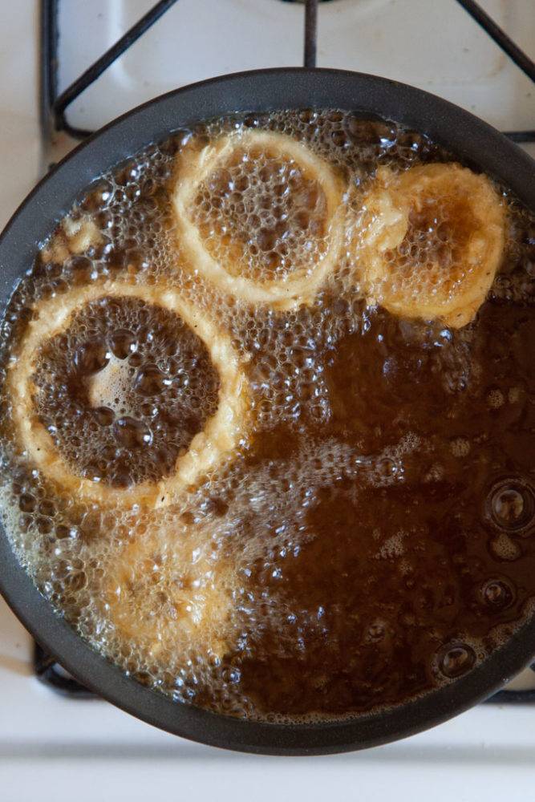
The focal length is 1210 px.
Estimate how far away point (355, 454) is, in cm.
48.4
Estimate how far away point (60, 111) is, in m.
0.49
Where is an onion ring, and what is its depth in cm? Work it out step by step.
Position in the image: (200, 444)
Endpoints: (10, 370), (245, 425)
Apparent size = sqrt((245 - 10)^2 + (425 - 370)^2) = 241 px
True size: about 9.5 cm
Depth = focal length * true size / apparent size = 1210 * 9.5 / 241 = 47.7 cm
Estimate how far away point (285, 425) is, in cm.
48.5
